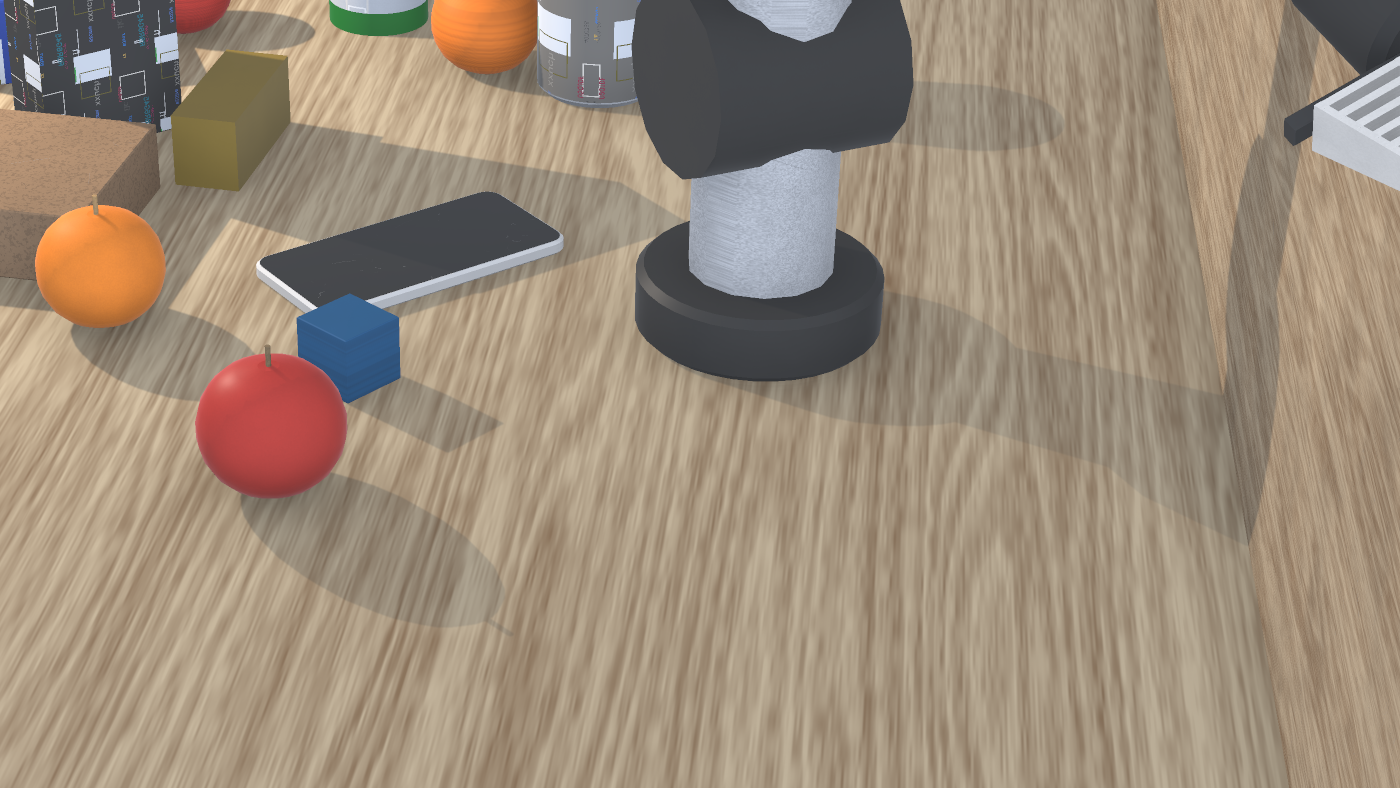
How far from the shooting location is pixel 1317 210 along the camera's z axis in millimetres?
1114

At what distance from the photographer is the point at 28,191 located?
1.417 m

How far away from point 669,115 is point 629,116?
0.993 ft

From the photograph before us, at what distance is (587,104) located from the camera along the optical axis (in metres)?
1.626

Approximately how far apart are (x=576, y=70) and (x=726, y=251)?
30.9 centimetres

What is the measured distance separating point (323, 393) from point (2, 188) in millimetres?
299

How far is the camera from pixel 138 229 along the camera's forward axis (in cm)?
135.4

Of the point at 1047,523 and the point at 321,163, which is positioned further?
the point at 321,163

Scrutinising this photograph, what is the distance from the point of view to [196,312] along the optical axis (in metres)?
1.392

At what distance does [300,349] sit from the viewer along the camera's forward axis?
1327 mm

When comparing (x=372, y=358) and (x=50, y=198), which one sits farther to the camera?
(x=50, y=198)

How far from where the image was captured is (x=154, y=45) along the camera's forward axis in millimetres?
1551

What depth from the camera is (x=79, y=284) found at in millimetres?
1338

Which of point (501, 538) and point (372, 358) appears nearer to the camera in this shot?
point (501, 538)

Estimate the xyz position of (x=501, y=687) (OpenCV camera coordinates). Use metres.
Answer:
(-0.083, 0.122, 1.122)

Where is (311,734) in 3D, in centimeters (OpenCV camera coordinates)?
(-15.7, 13.8, 109.0)

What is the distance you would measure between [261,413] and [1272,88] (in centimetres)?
49.1
